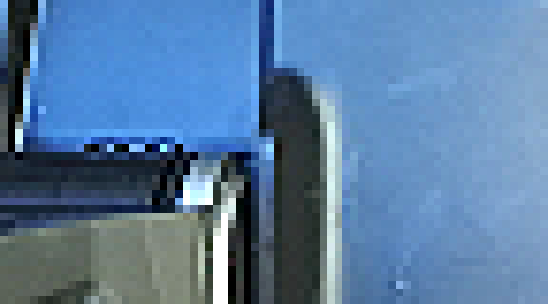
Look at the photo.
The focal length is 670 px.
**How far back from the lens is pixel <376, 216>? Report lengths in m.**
0.402m.

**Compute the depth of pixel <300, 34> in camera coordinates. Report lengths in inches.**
16.7in.

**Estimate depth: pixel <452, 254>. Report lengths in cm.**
39.5cm.

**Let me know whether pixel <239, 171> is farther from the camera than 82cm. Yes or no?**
No.

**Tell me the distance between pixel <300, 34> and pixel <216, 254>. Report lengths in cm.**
15.9cm.

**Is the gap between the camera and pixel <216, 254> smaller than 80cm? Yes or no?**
Yes.

